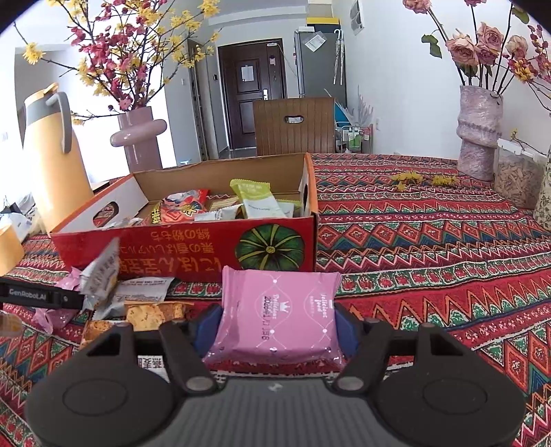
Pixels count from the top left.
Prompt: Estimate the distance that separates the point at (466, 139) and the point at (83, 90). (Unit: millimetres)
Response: 3734 mm

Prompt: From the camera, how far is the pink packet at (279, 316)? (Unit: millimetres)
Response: 129 mm

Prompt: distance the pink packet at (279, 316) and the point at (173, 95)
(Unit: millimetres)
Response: 3183 mm

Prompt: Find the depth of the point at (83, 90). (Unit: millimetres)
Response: 2063 mm

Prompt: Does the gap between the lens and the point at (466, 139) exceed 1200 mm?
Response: no

